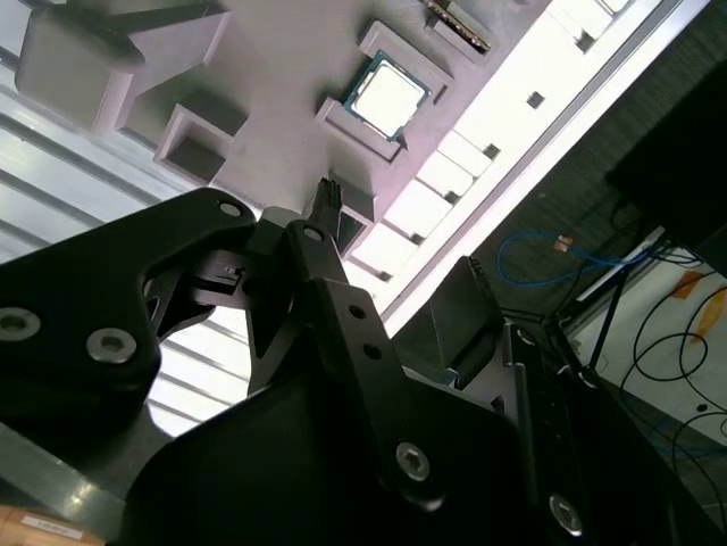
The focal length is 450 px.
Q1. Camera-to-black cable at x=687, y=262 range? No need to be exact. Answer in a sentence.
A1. The photo places the black cable at x=687, y=262 at a depth of 1137 mm.

